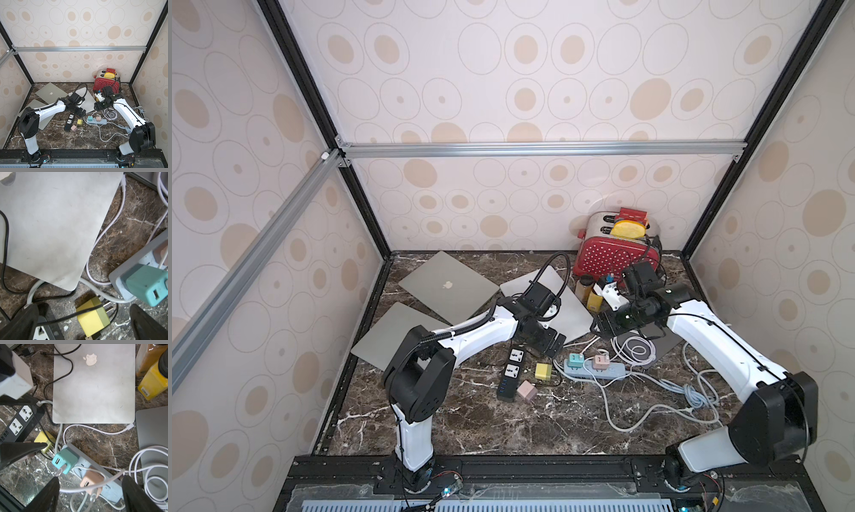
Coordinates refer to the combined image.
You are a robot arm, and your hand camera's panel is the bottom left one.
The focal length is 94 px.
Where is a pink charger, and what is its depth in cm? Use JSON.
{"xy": [92, 482], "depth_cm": 17.6}
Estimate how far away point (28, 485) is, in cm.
29.2
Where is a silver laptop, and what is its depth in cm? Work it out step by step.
Position in the image: (94, 387)
Edges: (52, 383), (135, 383)
Apparent size = 135 - 52 = 83 px
Actual size ~ 21.1 cm
Depth = focal length * actual size / apparent size = 94 * 21.1 / 83 = 23.9 cm
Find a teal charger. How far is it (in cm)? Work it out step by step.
Position in the image: (64, 460)
Edges: (57, 452), (73, 466)
Apparent size = sqrt((73 - 57)**2 + (466 - 452)**2) = 21 px
Actual size ~ 4.2 cm
Depth = focal length * actual size / apparent size = 94 * 4.2 / 21 = 18.8 cm
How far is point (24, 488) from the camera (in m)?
0.295
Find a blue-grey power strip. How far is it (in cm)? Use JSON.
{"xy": [111, 489], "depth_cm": 21.6}
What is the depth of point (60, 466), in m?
0.187
